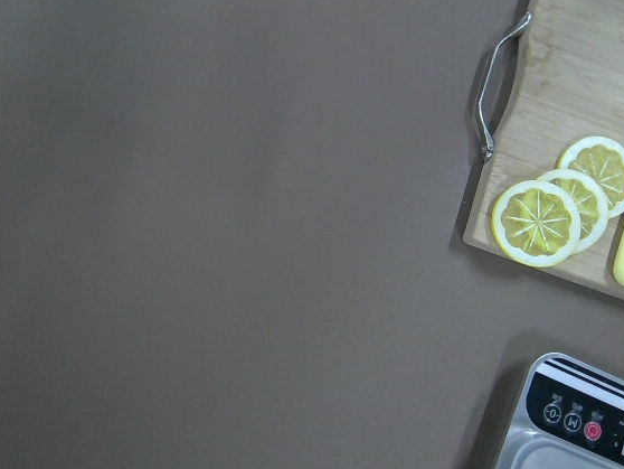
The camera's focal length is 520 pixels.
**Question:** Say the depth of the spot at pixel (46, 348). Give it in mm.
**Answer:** ~327 mm

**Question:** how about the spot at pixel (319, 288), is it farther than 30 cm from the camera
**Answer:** yep

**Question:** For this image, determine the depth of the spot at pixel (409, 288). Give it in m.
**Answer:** ~0.361 m

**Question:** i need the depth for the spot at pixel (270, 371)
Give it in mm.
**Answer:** ~342 mm

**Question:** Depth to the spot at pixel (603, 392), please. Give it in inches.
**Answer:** ~13.6 in

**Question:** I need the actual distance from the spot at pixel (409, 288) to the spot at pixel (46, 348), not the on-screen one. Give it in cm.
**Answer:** ~24.3 cm

